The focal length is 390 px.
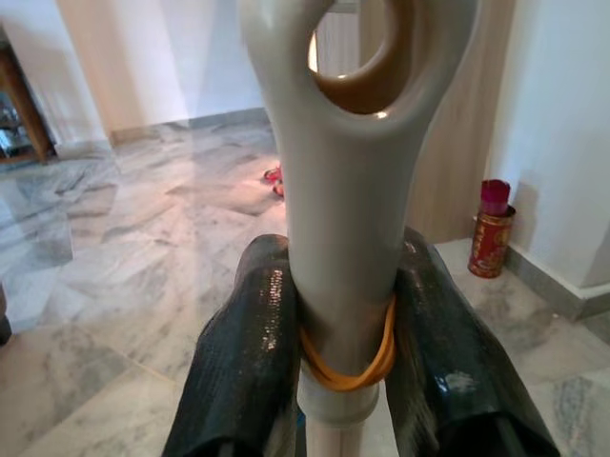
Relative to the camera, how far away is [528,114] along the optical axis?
1.085 m

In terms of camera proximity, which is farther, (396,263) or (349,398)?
(349,398)

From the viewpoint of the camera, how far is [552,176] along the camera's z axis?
1.052m

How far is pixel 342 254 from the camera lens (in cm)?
6.2

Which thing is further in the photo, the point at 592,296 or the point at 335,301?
the point at 592,296

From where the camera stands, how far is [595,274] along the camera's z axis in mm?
1012

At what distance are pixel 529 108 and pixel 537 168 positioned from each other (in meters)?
0.170

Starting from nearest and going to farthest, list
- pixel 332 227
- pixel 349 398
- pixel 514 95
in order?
1. pixel 332 227
2. pixel 349 398
3. pixel 514 95

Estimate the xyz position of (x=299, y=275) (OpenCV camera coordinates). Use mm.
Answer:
(-2, 9, 68)

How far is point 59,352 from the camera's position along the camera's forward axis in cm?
114.6

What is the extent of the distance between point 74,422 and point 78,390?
0.094 metres

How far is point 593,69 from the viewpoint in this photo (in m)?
0.885

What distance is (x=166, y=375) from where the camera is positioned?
3.453ft

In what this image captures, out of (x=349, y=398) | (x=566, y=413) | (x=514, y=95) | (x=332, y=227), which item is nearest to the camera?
(x=332, y=227)

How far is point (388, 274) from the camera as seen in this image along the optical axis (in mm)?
68

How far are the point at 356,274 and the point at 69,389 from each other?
1.245m

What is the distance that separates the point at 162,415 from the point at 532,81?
1295 millimetres

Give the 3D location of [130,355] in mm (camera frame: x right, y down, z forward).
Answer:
(-515, 374, 1117)

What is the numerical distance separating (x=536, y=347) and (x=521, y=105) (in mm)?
667

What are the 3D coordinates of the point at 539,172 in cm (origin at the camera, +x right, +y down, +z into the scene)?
(64.8, -14.9, 109.1)

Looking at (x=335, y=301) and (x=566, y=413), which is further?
(x=566, y=413)

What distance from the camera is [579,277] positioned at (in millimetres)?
1037

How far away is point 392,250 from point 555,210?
1200 millimetres
